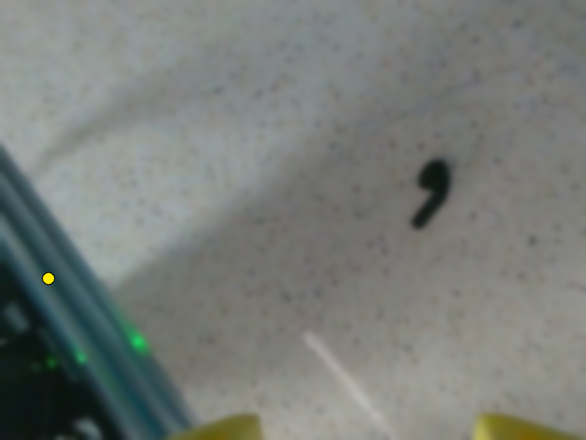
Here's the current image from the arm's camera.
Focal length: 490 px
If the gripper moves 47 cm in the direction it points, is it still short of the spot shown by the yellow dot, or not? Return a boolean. false
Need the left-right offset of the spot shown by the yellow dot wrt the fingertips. Probably 20 cm left.
